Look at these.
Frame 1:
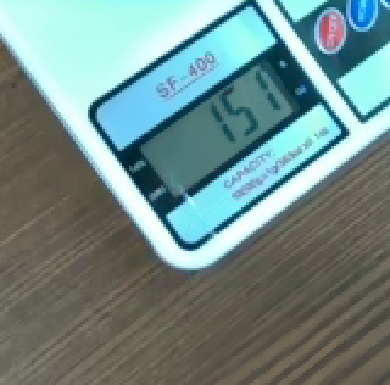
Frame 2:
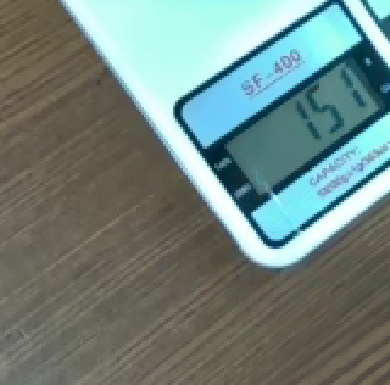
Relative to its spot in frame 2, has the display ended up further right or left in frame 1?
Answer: Left.
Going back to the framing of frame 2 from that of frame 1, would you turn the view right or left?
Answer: Left.
